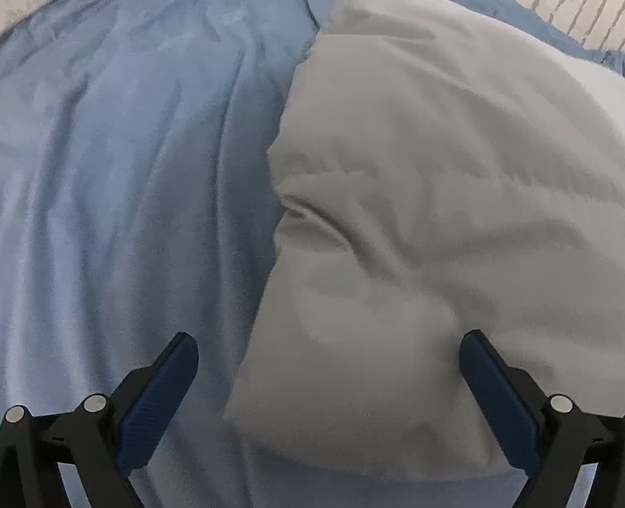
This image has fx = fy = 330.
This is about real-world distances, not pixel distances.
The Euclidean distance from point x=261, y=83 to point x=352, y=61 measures 5.9 inches.
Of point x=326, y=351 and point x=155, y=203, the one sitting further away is point x=155, y=203.
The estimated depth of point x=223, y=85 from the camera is 10.1 inches.
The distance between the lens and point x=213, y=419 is 5.5 inches.
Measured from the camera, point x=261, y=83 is 10.3 inches away.
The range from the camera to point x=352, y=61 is 5.6 inches.
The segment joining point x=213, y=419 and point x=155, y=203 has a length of 5.2 inches.
